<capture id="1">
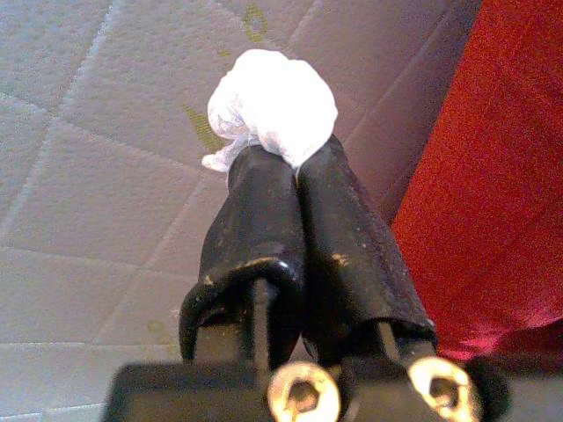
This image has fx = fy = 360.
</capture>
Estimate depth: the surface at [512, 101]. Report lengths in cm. 20.3 cm
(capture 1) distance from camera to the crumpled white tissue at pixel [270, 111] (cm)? 7.3 cm
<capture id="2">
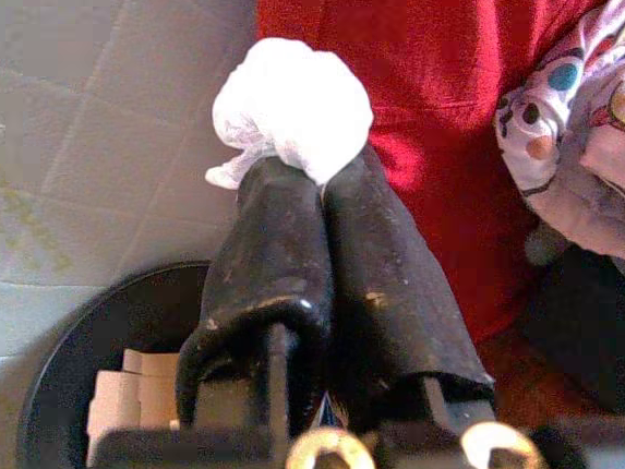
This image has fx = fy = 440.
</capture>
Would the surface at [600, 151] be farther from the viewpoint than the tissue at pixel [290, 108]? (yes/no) yes
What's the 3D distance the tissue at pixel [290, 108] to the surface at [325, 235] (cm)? 2.2 cm
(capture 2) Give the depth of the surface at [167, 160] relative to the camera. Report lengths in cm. 42.9 cm
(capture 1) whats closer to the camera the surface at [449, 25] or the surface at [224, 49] the surface at [224, 49]
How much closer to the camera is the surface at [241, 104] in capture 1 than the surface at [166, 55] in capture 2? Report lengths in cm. 28.9 cm
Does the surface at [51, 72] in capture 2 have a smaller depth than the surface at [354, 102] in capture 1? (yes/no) no
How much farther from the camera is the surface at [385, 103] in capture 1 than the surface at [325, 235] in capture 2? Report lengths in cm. 22.7 cm
